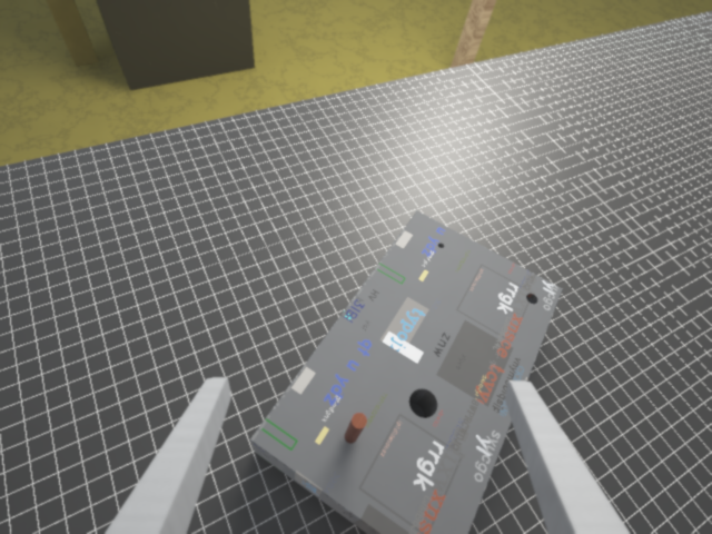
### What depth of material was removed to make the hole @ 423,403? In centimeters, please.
about 3 centimeters

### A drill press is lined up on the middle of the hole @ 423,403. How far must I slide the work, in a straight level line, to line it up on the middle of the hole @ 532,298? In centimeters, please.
about 10 centimeters

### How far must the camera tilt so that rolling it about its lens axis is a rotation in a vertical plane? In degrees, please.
about 57°

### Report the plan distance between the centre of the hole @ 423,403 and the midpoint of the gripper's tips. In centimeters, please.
about 5 centimeters

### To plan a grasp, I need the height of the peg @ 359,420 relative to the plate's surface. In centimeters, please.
about 3 centimeters

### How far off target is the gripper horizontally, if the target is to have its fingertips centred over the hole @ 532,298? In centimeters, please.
about 15 centimeters

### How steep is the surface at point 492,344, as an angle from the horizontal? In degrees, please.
about 0°

